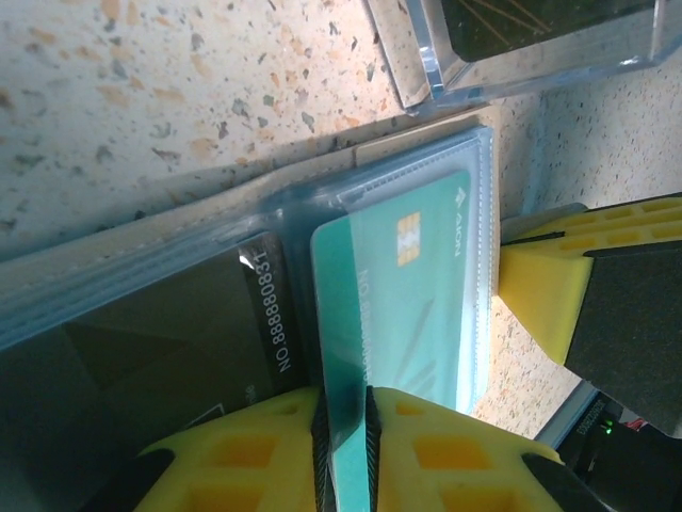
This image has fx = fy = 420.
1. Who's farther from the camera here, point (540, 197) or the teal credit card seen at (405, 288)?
Point (540, 197) is more distant.
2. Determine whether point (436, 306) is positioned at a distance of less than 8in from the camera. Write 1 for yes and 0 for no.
1
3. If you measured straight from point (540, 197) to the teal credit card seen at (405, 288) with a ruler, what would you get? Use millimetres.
Approximately 102mm.
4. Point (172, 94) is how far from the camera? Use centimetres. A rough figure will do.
Estimated at 6cm.
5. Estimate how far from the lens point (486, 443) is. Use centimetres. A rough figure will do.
I'd say 6cm.
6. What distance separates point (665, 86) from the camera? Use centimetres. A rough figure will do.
Estimated at 25cm.
